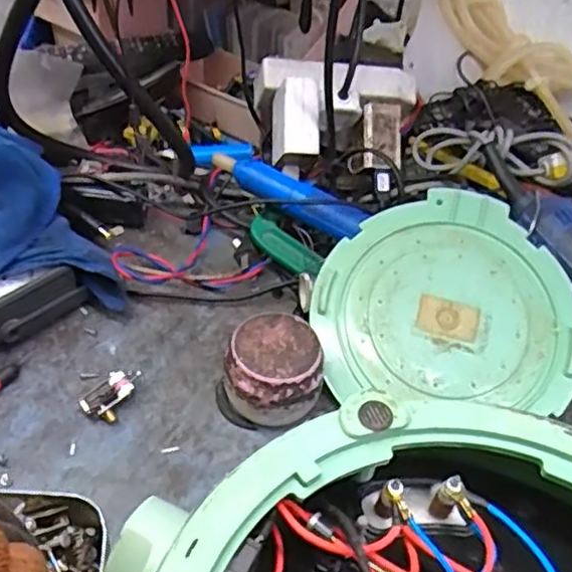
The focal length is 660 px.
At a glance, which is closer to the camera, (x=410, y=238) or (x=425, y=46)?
(x=410, y=238)

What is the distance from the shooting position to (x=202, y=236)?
551mm

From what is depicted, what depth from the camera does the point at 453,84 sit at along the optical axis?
0.634m

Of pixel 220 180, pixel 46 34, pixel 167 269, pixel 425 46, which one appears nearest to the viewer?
pixel 167 269

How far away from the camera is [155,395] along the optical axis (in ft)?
1.437

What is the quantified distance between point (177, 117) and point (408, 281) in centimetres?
28.9

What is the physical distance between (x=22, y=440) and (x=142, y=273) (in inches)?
6.00

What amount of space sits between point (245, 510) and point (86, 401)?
0.229 m

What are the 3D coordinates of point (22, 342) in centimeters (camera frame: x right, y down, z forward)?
(-18.4, 3.9, 45.6)

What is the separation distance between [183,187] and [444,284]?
240mm

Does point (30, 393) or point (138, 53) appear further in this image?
point (138, 53)

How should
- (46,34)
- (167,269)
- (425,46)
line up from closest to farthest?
(167,269) → (425,46) → (46,34)

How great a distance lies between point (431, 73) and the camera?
24.53 inches

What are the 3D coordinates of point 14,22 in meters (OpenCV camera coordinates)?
(-0.168, -0.162, 0.407)

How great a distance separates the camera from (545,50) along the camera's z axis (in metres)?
0.635

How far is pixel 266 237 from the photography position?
527 millimetres

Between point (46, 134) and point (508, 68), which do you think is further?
point (508, 68)

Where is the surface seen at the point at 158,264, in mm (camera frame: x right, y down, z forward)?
(-100, -16, 515)

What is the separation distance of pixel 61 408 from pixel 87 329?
0.220 ft

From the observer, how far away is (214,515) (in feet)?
0.693

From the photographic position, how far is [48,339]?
0.465 m

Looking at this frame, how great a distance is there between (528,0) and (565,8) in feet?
0.112

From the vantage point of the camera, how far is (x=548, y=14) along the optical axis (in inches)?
25.16
